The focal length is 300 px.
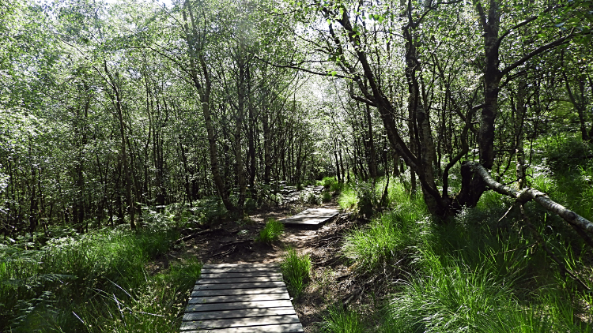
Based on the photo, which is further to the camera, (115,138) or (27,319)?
(115,138)

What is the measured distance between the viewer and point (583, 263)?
3131mm

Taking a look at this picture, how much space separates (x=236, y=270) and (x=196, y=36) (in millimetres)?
7996

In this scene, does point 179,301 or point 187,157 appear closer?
point 179,301

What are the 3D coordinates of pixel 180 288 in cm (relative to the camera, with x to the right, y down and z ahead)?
(-197, 208, 504)

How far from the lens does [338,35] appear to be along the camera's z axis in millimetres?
8234

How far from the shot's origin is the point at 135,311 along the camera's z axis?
3486 mm

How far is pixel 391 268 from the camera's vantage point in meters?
4.88

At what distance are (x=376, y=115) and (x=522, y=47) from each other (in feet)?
30.8

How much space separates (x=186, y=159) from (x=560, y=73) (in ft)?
68.0

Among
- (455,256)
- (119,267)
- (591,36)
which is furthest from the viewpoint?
(119,267)

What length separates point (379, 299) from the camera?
14.4 feet

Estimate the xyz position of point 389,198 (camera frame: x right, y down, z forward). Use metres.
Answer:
(2.95, 1.02, 9.39)

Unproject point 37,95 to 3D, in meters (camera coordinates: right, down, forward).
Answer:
(-10.34, -2.83, 11.83)

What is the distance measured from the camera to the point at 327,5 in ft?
15.7

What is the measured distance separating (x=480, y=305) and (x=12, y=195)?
75.3 feet

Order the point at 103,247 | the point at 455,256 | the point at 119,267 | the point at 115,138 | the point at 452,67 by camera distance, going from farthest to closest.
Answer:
1. the point at 115,138
2. the point at 452,67
3. the point at 103,247
4. the point at 119,267
5. the point at 455,256

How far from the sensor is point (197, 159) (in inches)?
934

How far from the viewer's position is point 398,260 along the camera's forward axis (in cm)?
496

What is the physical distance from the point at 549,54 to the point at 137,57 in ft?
47.2

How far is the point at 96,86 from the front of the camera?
434 inches

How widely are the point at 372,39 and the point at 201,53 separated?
17.4ft
